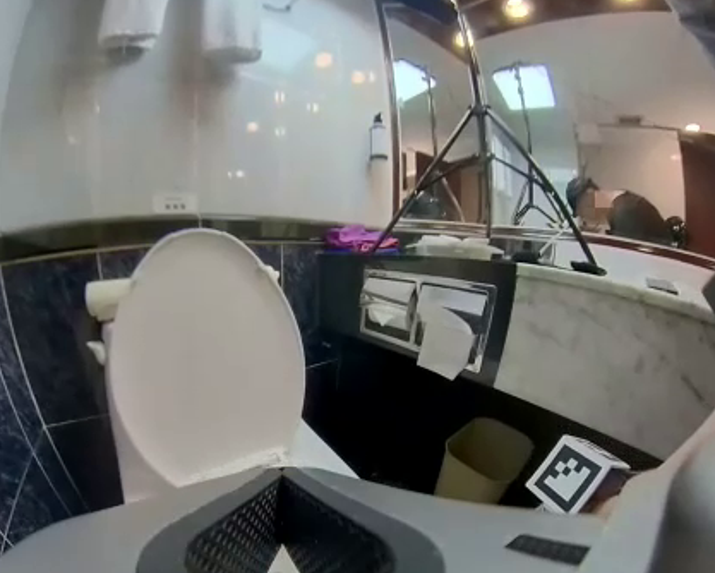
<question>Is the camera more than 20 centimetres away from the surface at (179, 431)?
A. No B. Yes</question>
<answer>B</answer>
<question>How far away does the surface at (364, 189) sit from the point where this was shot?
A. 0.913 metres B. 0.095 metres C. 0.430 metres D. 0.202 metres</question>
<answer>A</answer>
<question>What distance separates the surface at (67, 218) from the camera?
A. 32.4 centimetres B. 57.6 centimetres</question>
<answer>A</answer>
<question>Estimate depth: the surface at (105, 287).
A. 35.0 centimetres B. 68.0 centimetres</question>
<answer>A</answer>
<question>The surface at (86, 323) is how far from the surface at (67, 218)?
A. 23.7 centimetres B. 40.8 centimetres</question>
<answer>A</answer>
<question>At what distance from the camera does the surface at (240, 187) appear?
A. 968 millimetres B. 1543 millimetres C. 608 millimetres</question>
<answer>C</answer>
